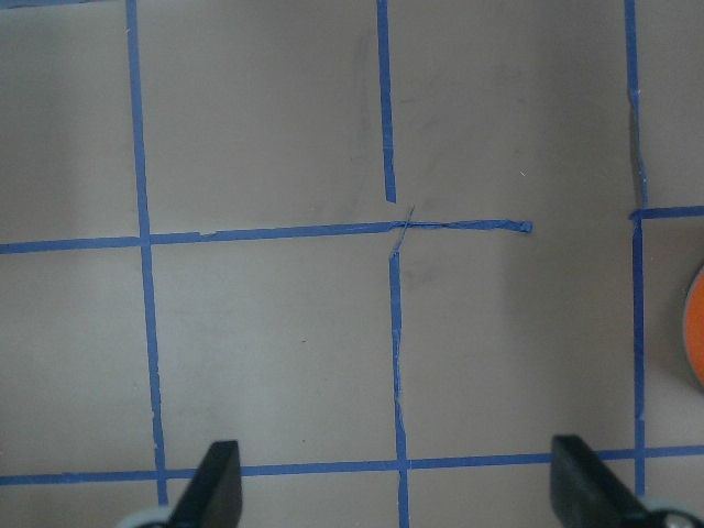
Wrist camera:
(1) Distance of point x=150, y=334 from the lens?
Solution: 0.508 meters
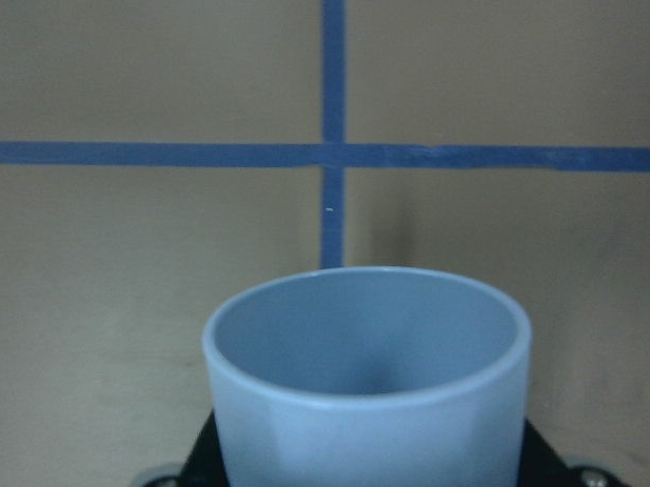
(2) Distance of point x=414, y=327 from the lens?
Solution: 0.190 meters
